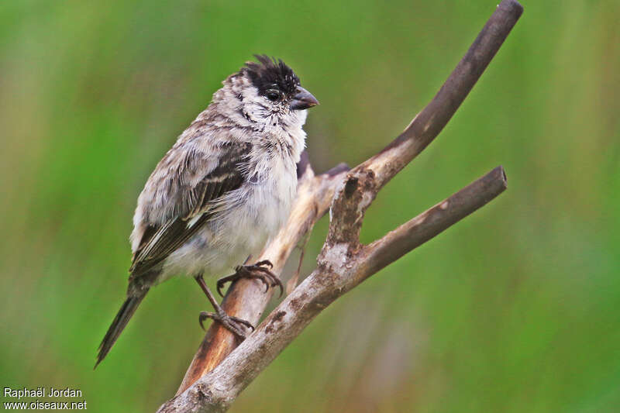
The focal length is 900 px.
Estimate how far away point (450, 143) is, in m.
0.253
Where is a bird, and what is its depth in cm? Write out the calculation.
Location: (220, 190)
Opposite edges: (97, 364), (290, 69)
Span in pixels = √((290 - 97)² + (364 - 69)²) = 353 px
Real span ≈ 9.5 cm
Depth = focal length × real span / span in pixels = 900 × 9.5 / 353 = 24.2 cm
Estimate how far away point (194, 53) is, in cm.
25.7
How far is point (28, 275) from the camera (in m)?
0.255
